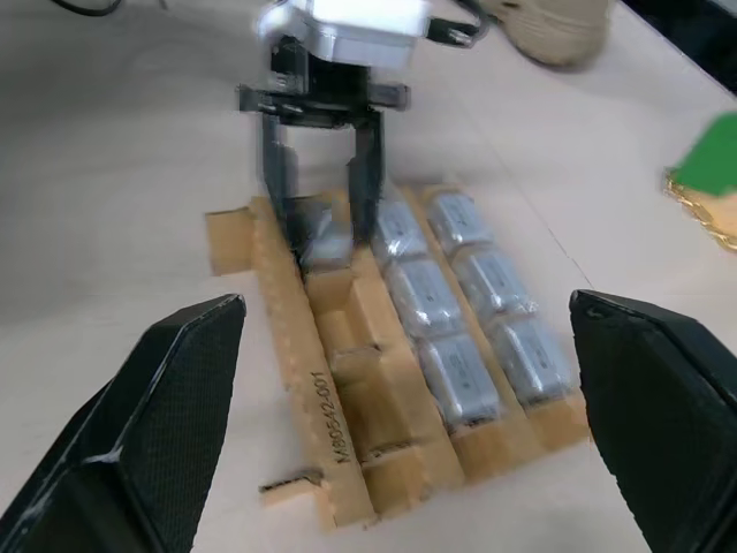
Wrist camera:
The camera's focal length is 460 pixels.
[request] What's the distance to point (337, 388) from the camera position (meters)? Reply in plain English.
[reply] Point (337, 388) sits 0.232 meters from the camera.
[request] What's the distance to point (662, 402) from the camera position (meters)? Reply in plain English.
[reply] Point (662, 402) sits 0.068 meters from the camera.
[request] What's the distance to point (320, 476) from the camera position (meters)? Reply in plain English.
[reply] Point (320, 476) sits 0.194 meters from the camera.
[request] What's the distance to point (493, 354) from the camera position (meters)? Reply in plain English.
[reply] Point (493, 354) sits 0.242 meters from the camera.
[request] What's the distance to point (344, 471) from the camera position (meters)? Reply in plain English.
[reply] Point (344, 471) sits 0.192 meters from the camera.
